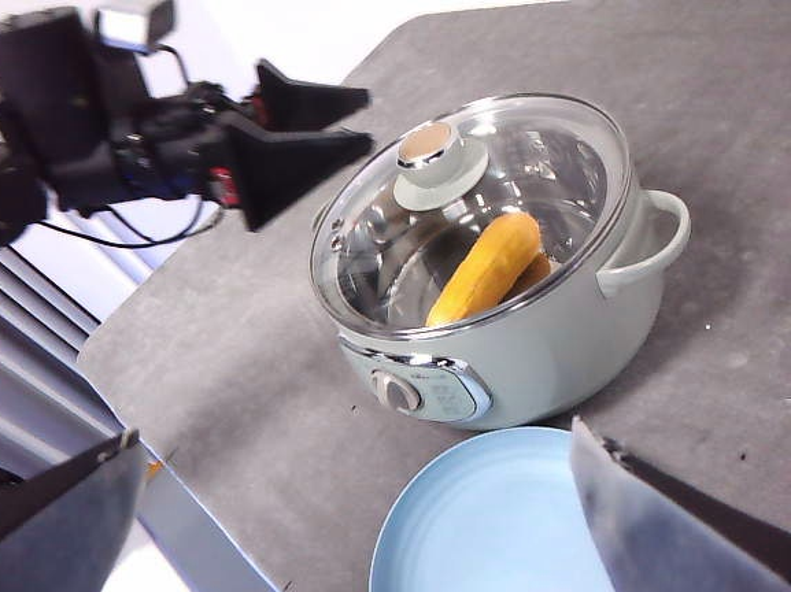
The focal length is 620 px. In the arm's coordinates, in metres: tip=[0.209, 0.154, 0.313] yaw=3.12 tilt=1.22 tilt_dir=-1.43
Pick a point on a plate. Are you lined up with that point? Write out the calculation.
Plate: pixel (502, 548)
Spot straight below the gripper: below the image
Gap right in the image: about 0.030 m
Gap up in the image: about -0.039 m (as if seen from straight overhead; perspective puts the point's pixel above the landing spot)
Image right, in the arm's axes = (cos(yaw), sin(yaw)) = (cos(3.12), sin(3.12)) = (-1.000, 0.022)
Image up, in the arm's axes = (-sin(yaw), cos(yaw)) = (-0.022, -1.000)
Move = gap right * image right + gap up * image up = 0.030 * (-1.000, 0.022) + (-0.039) * (-0.022, -1.000) = (-0.029, 0.040) m
Target = tip + move = (0.209, 0.154) + (-0.029, 0.040) = (0.180, 0.194) m
Length of the move = sqrt((-0.029)^2 + 0.040^2) = 0.049 m
Lined up (within 0.02 m)? 0.049 >= 0.02, so no
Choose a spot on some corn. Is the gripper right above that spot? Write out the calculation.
Corn: pixel (485, 267)
Spot straight below the gripper: below the image
Gap right in the image: about 0.015 m
Gap up in the image: about 0.295 m
Image right, in the arm's axes = (cos(yaw), sin(yaw)) = (cos(3.12), sin(3.12)) = (-1.000, 0.022)
Image up, in the arm's axes = (-sin(yaw), cos(yaw)) = (-0.022, -1.000)
Move = gap right * image right + gap up * image up = 0.015 * (-1.000, 0.022) + 0.295 * (-0.022, -1.000) = (-0.021, -0.295) m
Target = tip + move = (0.209, 0.154) + (-0.021, -0.295) = (0.188, -0.141) m
Length of the move = sqrt((-0.021)^2 + (-0.295)^2) = 0.296 m
Lined up (within 0.02 m)? 0.296 >= 0.02, so no
